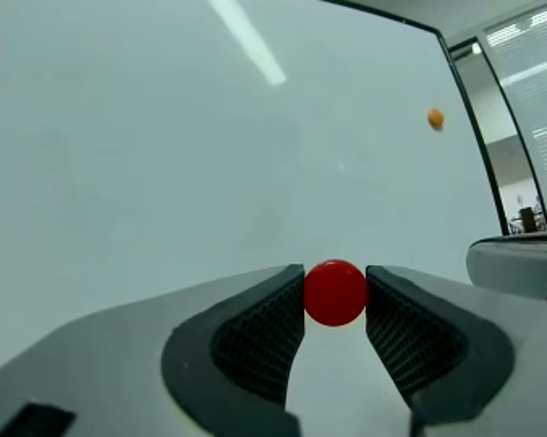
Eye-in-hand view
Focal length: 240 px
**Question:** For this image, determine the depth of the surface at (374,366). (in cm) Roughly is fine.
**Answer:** I'd say 24 cm.

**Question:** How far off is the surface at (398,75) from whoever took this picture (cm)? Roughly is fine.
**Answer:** It's about 30 cm away.

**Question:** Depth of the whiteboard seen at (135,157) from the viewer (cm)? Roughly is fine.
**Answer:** About 24 cm from the camera.

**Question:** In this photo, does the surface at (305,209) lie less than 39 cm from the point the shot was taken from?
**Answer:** Yes

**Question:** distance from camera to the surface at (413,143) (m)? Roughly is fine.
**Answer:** About 0.29 m.

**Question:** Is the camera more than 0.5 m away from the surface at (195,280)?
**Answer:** No

